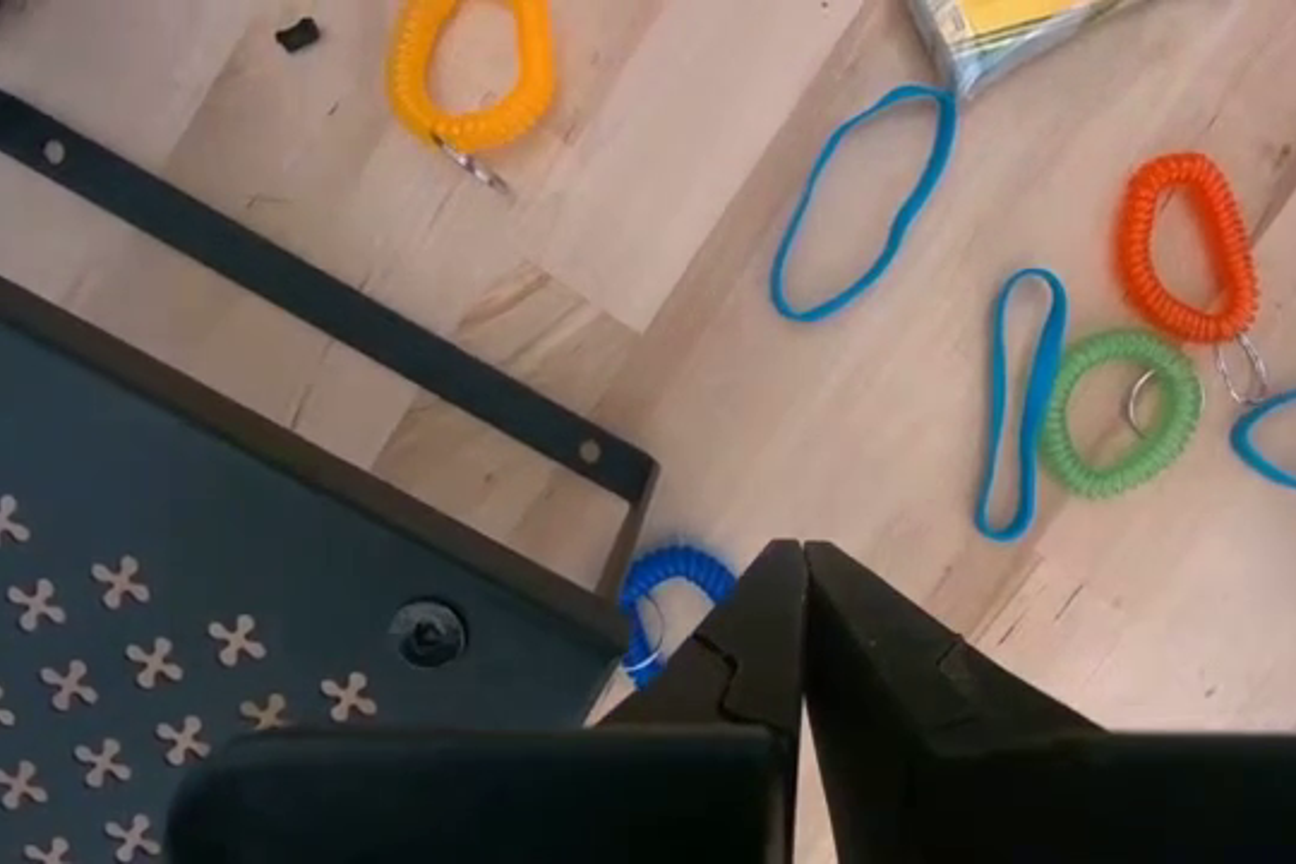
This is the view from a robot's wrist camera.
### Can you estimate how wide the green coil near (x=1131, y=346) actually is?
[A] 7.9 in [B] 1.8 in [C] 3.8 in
[B]

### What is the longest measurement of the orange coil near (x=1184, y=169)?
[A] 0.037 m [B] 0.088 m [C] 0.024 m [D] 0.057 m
[D]

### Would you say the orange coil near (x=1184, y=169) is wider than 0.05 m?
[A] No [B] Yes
[A]

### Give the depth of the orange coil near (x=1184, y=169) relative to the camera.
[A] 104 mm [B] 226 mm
[B]

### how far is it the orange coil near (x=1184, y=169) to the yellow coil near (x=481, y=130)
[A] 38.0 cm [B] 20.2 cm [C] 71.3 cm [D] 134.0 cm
[B]

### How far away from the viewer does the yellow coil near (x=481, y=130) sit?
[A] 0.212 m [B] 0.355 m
[A]

